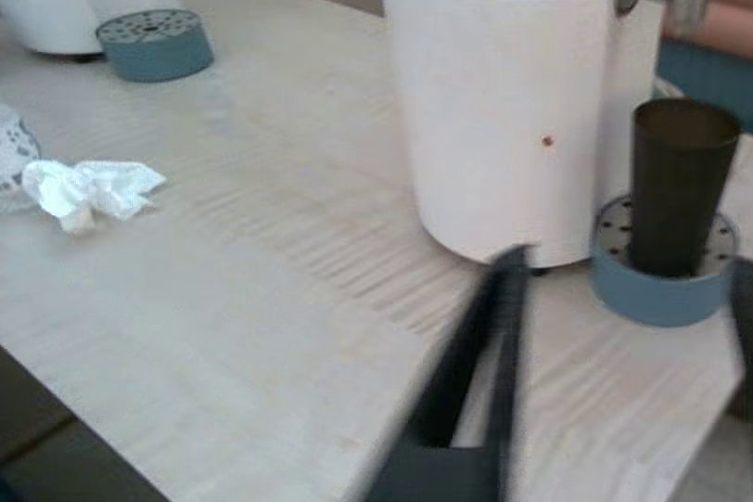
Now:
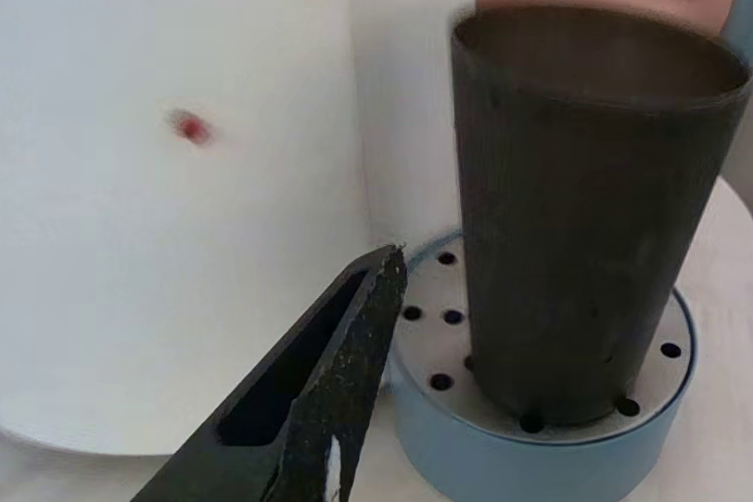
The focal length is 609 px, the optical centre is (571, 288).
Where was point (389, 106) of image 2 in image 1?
[606, 130]
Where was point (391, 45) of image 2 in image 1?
[610, 107]
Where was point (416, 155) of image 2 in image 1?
[614, 151]
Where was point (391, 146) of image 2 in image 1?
[604, 147]
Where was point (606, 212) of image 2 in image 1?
[678, 178]
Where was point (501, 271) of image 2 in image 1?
[639, 200]
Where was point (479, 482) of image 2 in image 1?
[621, 300]
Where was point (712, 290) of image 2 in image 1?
out of view
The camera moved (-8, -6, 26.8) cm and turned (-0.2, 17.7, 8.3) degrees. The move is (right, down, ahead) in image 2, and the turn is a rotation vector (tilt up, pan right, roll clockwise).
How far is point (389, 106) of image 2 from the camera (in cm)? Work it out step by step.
Match in image 1: (606, 130)
Lens distortion: small
With the camera's turn undone = (606, 130) rotated by (0.2, -17.7, -8.3) degrees = (390, 132)
Shift in y = 132 - 106 = 26 px
Pixels from centre = 132 - 288 = -156 px
Depth = (focal length * move down - pixels from centre * move ahead) / shift = (609 * (-6) - (-156) * 26.8) / 26 = (-3654 - (-4180.8)) / 26 = 526.8 / 26 = 20.3 cm
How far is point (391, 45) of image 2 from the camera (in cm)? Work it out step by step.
Match in image 1: (610, 107)
Lens distortion: small
With the camera's turn undone = (610, 107) rotated by (0.2, -17.7, -8.3) degrees = (391, 108)
Shift in y = 108 - 45 = 63 px
Pixels from centre = 108 - 288 = -180 px
Depth = (focal length * move down - pixels from centre * move ahead) / shift = (609 * (-6) - (-180) * 26.8) / 63 = (-3654 - (-4824)) / 63 = 1170 / 63 = 18.6 cm
